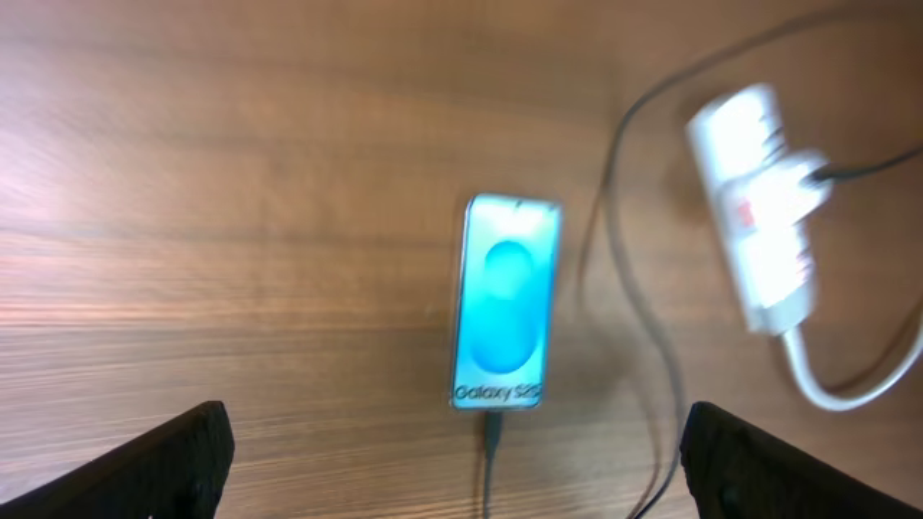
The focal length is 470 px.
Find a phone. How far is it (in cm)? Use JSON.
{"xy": [511, 224], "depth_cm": 32.5}
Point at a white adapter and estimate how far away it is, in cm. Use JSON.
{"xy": [765, 193], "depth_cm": 34.6}
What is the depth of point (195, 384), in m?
0.269
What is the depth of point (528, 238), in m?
0.330
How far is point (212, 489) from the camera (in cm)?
8.8
